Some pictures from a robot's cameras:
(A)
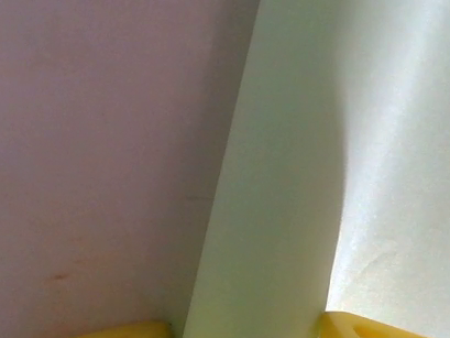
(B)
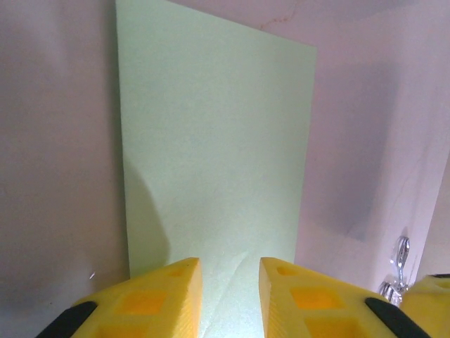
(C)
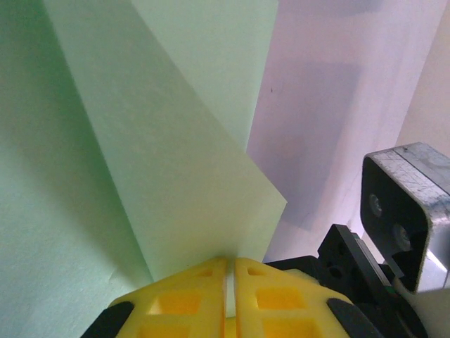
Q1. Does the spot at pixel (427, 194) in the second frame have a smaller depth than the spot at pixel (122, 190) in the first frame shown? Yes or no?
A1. No

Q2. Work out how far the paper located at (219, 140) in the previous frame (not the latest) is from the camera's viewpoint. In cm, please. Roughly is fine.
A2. 10 centimetres

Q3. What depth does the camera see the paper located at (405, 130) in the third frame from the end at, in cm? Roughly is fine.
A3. 8 centimetres

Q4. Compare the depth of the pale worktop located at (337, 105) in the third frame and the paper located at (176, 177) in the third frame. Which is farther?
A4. The pale worktop

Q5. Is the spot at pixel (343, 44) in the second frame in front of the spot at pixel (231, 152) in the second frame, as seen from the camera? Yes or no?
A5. No

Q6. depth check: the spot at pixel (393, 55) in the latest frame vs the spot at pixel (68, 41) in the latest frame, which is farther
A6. The spot at pixel (393, 55) in the latest frame

